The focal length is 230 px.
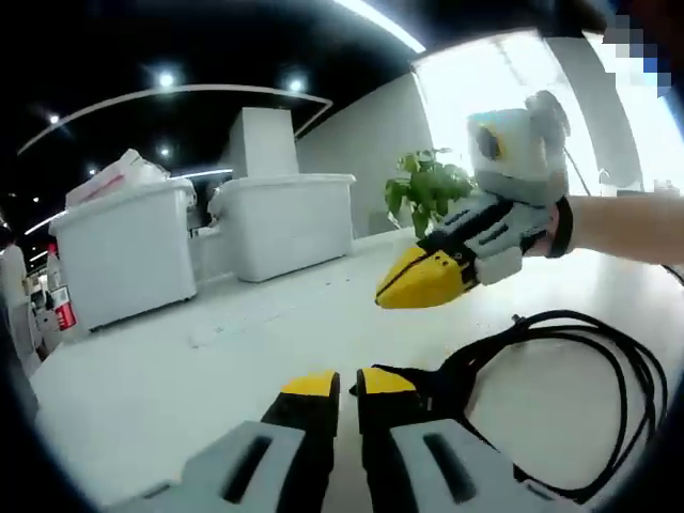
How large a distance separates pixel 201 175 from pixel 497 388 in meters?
5.388

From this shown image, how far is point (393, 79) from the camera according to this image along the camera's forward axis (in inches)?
85.08

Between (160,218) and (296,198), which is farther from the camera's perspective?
(296,198)

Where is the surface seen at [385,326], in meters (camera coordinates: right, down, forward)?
(0.036, 0.065, 0.215)

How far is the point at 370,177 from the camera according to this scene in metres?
2.912

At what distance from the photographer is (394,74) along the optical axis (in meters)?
2.109

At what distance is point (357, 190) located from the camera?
10.305ft

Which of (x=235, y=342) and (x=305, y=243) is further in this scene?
(x=305, y=243)

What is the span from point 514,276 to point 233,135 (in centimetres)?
346.4

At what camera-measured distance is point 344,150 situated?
123.27 inches

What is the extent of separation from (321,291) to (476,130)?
31.7 cm

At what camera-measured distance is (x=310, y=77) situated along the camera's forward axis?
221.1 cm

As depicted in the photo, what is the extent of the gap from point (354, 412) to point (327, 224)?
21.46 inches

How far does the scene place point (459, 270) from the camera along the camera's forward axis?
122mm

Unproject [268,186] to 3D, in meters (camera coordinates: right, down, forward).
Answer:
(-0.186, -0.172, 0.477)

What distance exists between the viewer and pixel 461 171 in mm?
666

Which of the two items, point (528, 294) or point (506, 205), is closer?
point (506, 205)
